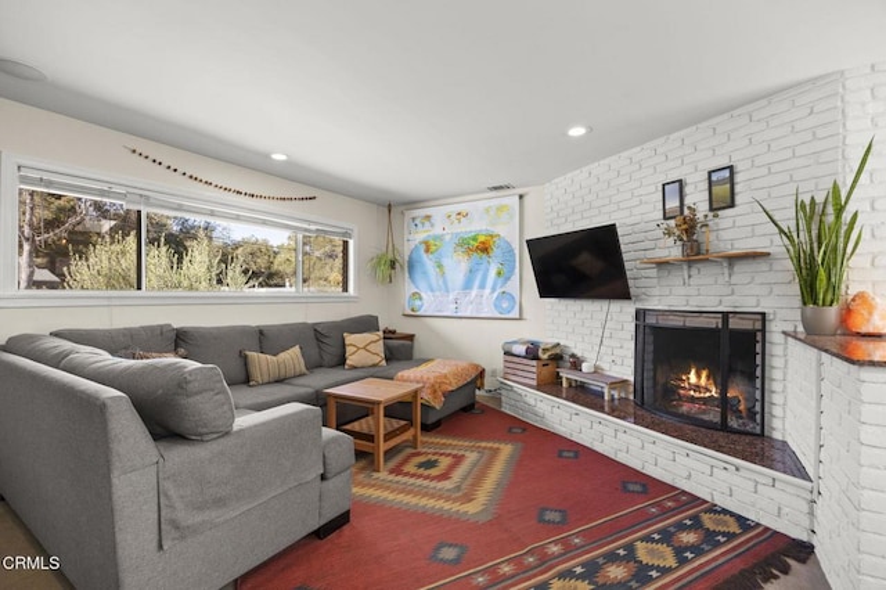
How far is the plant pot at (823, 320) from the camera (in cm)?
214.6
